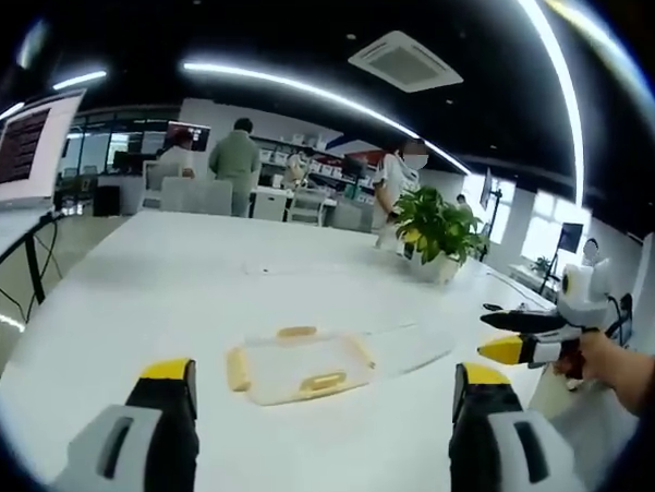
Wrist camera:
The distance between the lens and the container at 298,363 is 28.7 centimetres.
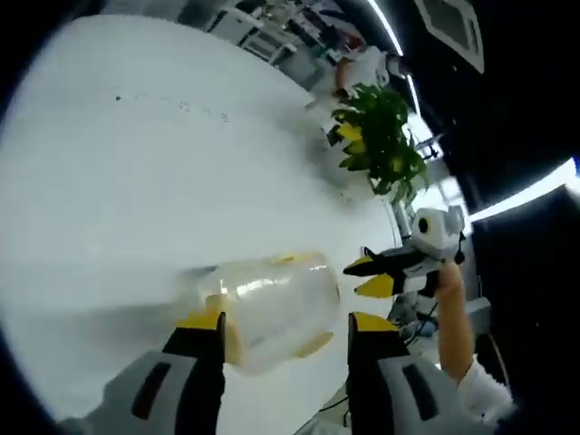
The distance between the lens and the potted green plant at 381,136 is 39.5 centimetres.
